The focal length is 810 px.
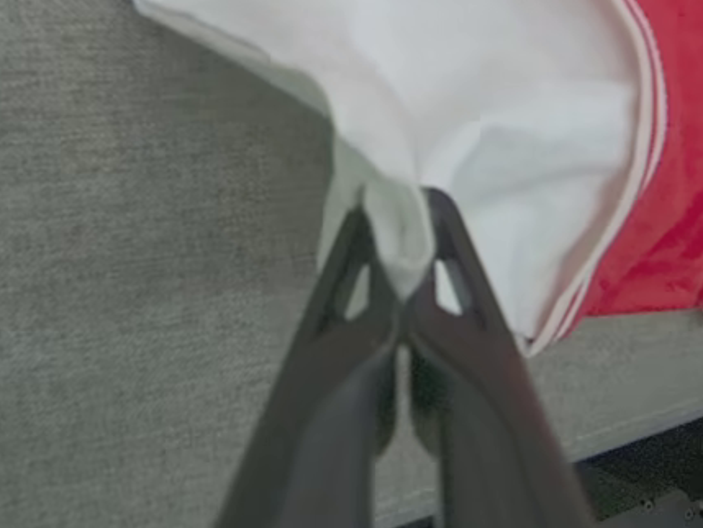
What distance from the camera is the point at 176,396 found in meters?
0.17

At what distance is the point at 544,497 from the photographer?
0.217 ft

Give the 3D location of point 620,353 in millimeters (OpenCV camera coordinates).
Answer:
(73, 24, 218)

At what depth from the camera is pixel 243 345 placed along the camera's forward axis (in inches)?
6.68

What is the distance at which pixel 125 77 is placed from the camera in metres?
0.15

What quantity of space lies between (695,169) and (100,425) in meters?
0.15

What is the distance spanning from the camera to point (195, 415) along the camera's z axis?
171 millimetres

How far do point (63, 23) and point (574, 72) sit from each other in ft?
0.32

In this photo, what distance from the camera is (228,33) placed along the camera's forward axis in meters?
0.14

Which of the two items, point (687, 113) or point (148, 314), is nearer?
point (148, 314)

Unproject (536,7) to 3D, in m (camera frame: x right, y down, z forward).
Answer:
(0.038, -0.053, 0.157)

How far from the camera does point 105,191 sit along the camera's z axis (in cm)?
15.0

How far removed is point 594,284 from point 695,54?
0.06 metres

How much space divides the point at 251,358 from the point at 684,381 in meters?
0.14

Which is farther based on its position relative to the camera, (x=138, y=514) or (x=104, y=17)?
(x=138, y=514)

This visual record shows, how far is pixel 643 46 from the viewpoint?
0.16 m

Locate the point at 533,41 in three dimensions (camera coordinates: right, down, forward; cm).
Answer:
(3.7, -4.5, 15.7)

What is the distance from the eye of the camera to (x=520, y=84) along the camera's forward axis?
0.15 m

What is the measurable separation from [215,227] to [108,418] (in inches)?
1.69

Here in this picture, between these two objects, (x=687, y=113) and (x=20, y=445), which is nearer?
(x=20, y=445)

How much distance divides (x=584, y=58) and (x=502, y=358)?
10.1cm
